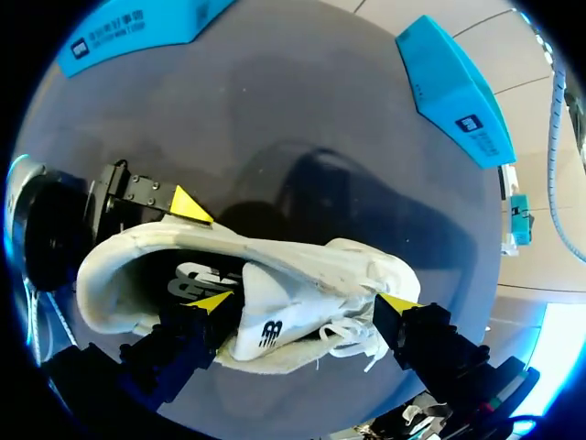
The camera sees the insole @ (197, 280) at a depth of 12.2 centimetres.
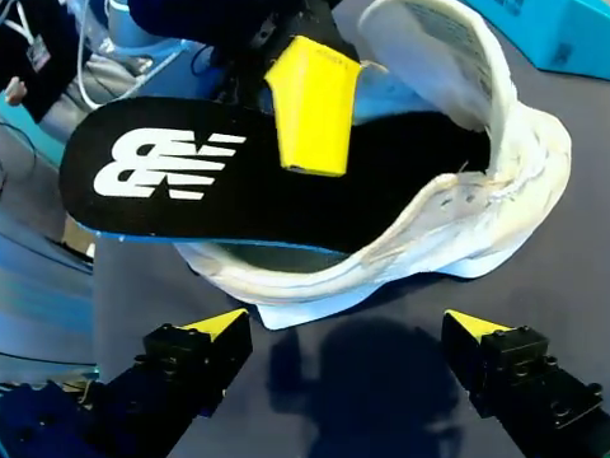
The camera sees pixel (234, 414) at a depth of 17.4 centimetres.
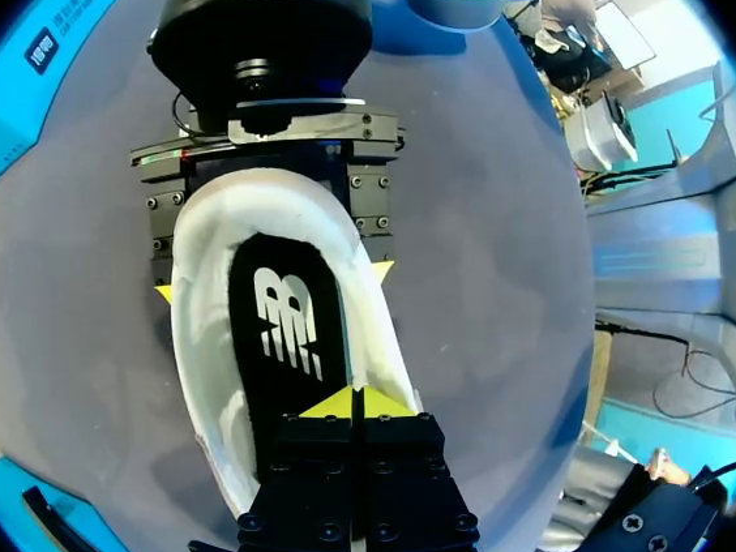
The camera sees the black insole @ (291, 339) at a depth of 13.3 centimetres.
